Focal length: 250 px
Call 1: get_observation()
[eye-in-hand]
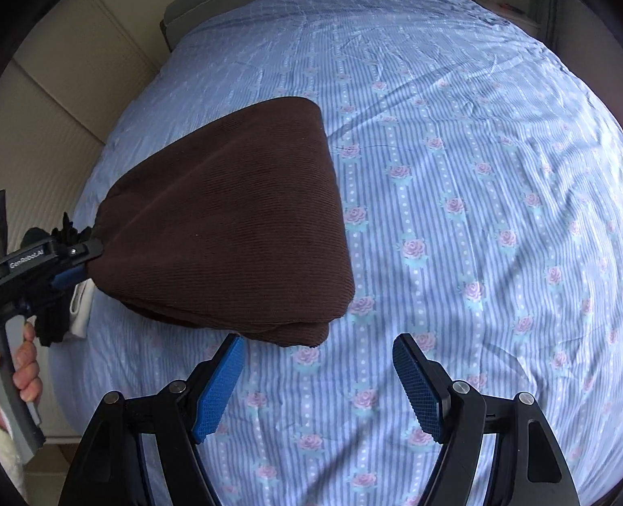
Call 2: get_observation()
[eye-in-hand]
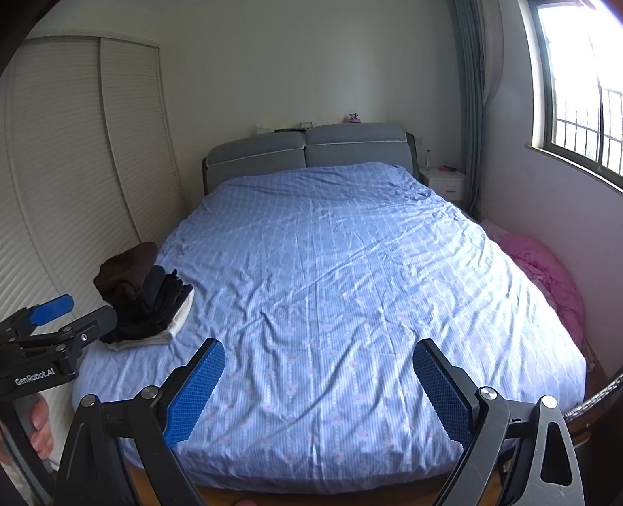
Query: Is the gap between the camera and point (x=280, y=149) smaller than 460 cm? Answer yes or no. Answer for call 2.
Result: yes
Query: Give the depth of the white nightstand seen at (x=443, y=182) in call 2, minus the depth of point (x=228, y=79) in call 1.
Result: 158 cm
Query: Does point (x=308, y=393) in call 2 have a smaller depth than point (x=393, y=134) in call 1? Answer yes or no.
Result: no
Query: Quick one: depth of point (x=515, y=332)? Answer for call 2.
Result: 51 cm
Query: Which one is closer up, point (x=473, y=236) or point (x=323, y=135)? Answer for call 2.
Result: point (x=473, y=236)
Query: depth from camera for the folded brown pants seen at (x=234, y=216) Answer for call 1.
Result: 16 cm
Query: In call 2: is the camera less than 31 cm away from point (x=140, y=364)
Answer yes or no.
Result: no
